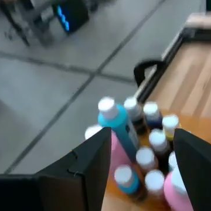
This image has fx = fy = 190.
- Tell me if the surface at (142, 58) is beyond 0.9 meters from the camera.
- Yes.
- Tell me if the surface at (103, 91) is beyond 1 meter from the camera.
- Yes.
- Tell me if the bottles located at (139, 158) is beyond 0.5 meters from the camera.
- No.
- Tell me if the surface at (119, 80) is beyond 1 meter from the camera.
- Yes.
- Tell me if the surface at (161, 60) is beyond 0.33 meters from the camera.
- Yes.
